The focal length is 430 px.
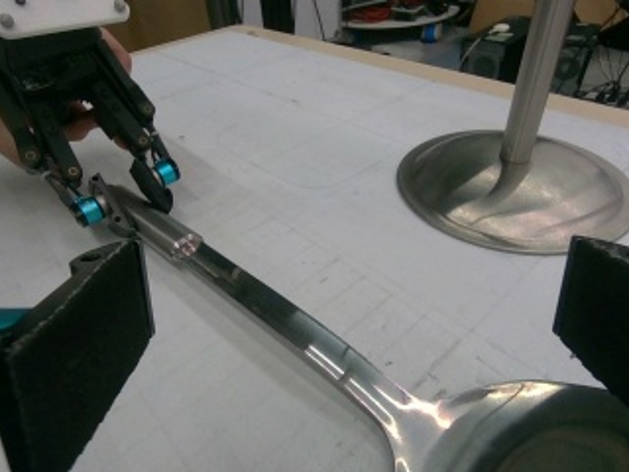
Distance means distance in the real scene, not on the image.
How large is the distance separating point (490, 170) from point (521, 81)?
0.06 metres

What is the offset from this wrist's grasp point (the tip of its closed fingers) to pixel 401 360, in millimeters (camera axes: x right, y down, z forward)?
(31, 48, 73)

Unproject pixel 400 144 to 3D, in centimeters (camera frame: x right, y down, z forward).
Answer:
(6.8, -7.2, 34.0)

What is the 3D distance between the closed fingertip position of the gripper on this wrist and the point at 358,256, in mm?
129

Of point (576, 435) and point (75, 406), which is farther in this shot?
point (576, 435)

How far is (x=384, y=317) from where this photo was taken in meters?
0.20

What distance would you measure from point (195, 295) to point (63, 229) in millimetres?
125

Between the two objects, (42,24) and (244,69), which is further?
(244,69)

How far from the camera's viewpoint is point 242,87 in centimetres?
46.8

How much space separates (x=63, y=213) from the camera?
0.30 m

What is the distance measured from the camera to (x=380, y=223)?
263 millimetres

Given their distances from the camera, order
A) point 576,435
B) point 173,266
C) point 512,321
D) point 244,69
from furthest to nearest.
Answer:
point 244,69
point 173,266
point 512,321
point 576,435

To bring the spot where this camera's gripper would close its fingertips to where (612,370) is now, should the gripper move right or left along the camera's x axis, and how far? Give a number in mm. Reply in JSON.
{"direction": "right", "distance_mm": 47}

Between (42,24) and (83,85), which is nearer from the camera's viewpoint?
(42,24)

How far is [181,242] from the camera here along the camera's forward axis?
0.764ft

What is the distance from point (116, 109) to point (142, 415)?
7.12 inches

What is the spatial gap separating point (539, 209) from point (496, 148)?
0.227ft

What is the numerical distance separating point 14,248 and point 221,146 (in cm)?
16.9

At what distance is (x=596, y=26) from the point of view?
1.60 metres

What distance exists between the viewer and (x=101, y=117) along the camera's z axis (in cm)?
26.4

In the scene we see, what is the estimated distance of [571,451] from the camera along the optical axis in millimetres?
143

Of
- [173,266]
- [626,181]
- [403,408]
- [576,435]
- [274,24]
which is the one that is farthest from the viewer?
[274,24]

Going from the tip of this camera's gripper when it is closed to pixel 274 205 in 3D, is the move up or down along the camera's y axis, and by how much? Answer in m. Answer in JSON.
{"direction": "up", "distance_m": 0.027}

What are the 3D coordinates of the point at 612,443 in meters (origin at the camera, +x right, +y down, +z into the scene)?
(0.091, 0.064, 0.132)

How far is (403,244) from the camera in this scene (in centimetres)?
24.5

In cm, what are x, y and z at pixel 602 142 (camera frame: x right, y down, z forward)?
(21.5, -7.0, 32.1)

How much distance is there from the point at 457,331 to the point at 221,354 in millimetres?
108
